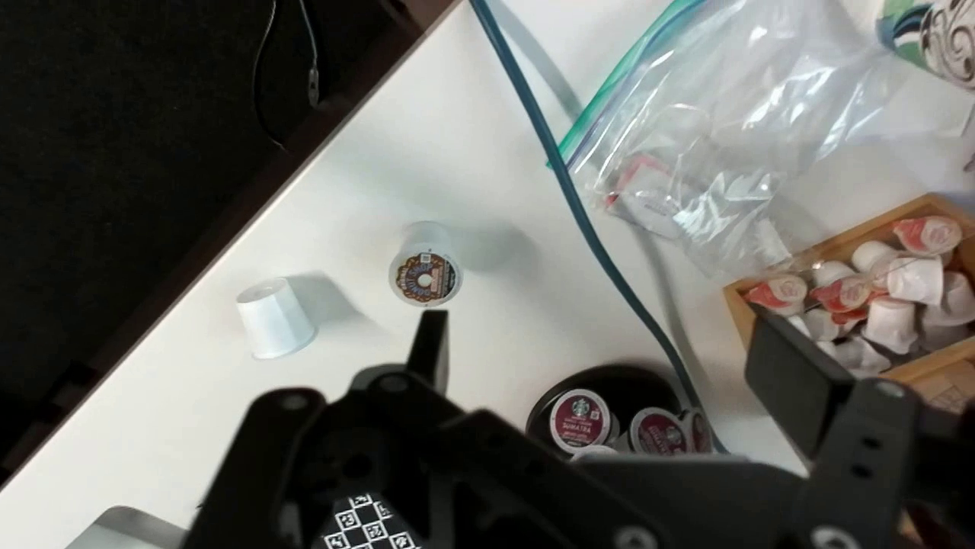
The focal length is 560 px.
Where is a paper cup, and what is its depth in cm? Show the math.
Pixel: (888, 330)
Edges: (886, 347), (899, 300)
Size in pixels = sqrt((899 - 886)**2 + (347 - 300)**2) = 49 px
Real size ~ 3.6 cm
Depth = focal length * real size / size in pixels = 560 * 3.6 / 49 = 41.1 cm
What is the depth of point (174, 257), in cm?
135.8
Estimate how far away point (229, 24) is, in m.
1.118
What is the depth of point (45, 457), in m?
0.497
